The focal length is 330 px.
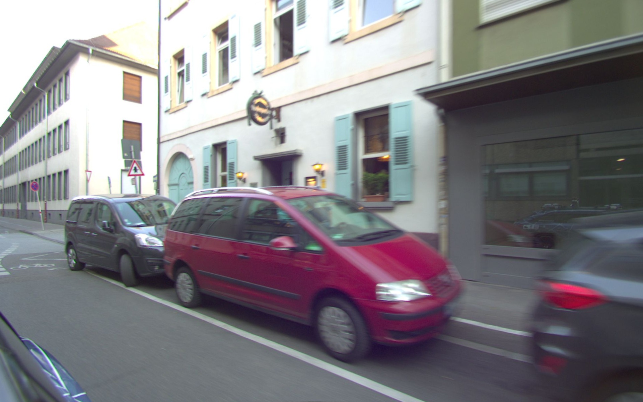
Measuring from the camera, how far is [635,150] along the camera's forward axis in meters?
8.24

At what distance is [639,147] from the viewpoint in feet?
27.0

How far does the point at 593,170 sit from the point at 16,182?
51883 mm

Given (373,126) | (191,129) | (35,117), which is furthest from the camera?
(35,117)

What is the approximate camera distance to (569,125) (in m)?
4.96

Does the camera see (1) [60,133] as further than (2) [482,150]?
Yes

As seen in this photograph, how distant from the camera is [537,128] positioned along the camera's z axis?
5183mm

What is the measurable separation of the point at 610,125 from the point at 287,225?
4901mm

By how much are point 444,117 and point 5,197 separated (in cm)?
5859

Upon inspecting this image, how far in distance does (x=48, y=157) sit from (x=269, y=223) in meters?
32.3

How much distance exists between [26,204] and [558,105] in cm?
4427

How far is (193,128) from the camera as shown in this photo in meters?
12.0

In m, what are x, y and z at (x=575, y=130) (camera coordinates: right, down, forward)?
(3.79, -0.99, 4.88)

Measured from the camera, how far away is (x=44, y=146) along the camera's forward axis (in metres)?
29.2

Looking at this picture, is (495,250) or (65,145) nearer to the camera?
(495,250)

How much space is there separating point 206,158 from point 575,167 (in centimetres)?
1103

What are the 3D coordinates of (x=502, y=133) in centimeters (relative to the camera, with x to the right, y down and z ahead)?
(309, -106, 554)

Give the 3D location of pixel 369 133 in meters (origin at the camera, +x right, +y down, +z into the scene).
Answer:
(1.26, -1.55, 7.97)

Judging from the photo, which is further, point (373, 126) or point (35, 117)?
point (35, 117)

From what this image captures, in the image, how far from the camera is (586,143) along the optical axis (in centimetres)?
887

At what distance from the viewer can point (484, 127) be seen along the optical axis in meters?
5.71

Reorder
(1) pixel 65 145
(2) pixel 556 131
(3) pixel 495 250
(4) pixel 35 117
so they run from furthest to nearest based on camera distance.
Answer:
(4) pixel 35 117 → (1) pixel 65 145 → (3) pixel 495 250 → (2) pixel 556 131

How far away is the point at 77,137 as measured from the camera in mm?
22198
